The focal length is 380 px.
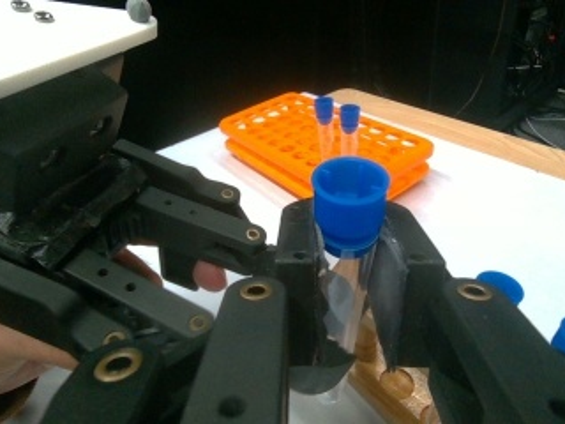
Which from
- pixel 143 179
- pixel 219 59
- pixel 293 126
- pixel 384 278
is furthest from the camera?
pixel 219 59

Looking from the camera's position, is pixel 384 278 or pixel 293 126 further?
pixel 293 126

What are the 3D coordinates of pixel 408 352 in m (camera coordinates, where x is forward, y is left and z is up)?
(0.080, -0.027, -0.030)

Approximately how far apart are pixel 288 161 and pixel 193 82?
83.3cm

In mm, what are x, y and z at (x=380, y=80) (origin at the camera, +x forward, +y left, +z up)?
(1650, -429, 574)

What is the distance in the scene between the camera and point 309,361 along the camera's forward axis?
0.09 metres

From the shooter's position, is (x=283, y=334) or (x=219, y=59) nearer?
(x=283, y=334)

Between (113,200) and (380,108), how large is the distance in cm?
55.5

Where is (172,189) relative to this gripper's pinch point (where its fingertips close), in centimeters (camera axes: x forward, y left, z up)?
(3.9, 5.8, 1.7)

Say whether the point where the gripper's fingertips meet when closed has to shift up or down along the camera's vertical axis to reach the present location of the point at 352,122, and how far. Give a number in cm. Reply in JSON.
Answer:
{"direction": "up", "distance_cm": 8.0}

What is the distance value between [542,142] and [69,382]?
1.90m

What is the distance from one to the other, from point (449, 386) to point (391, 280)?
2.2cm

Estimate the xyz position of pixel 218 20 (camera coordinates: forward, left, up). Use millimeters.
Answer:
(1122, 186, 556)

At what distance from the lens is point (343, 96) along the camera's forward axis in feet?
2.23

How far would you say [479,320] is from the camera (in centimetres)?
6.0

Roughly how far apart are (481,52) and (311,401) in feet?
4.98

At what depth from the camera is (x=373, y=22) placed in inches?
58.58

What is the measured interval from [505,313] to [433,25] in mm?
1620

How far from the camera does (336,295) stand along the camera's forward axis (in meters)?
0.09

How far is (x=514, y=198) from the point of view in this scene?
1.183 feet

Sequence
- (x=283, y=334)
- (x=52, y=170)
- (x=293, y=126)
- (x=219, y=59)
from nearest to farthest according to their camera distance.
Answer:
(x=283, y=334) < (x=52, y=170) < (x=293, y=126) < (x=219, y=59)

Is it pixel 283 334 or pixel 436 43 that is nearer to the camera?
pixel 283 334

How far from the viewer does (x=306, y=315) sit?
79 millimetres

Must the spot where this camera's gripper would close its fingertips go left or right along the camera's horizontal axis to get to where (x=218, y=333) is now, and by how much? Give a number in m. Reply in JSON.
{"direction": "left", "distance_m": 0.026}

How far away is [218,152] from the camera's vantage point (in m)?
0.53

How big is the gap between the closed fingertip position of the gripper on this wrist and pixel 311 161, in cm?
28.0

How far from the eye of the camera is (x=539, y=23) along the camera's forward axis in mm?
1593
